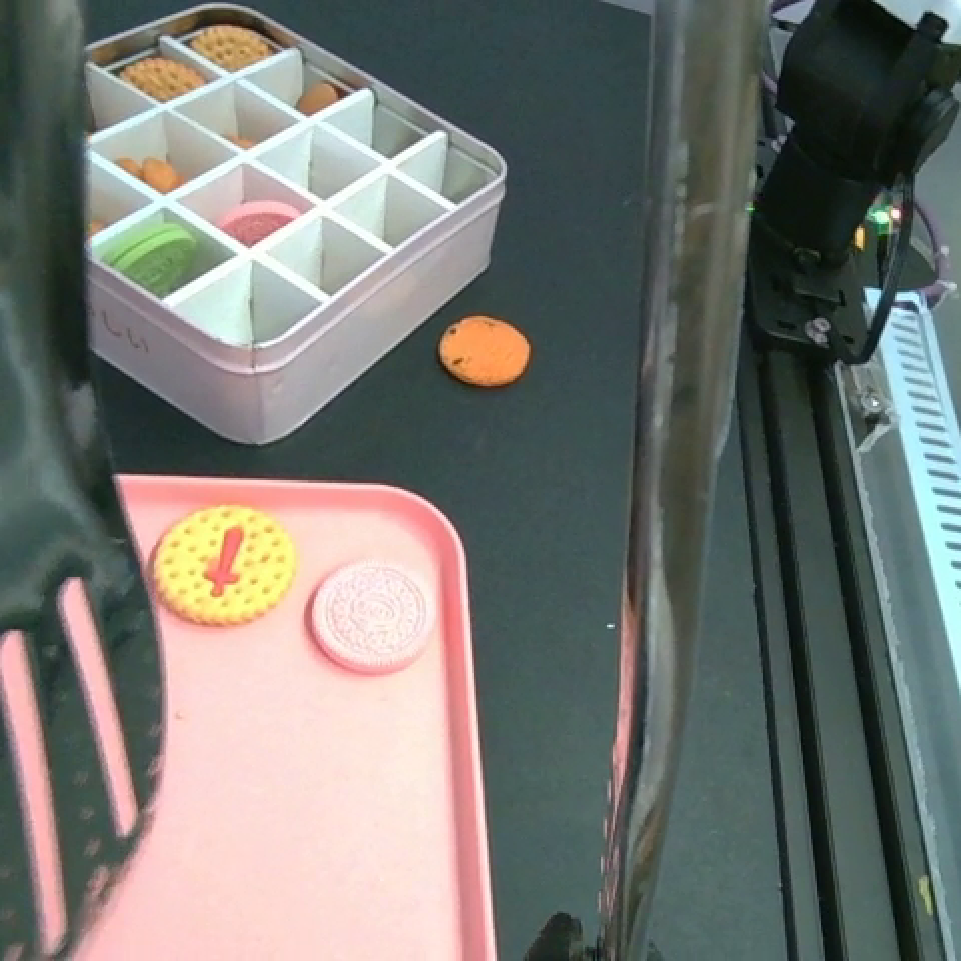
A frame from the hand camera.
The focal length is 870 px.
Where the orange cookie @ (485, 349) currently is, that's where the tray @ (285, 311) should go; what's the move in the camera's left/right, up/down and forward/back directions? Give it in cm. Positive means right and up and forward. [7.2, -0.5, 6.5]
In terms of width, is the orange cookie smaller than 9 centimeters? Yes.
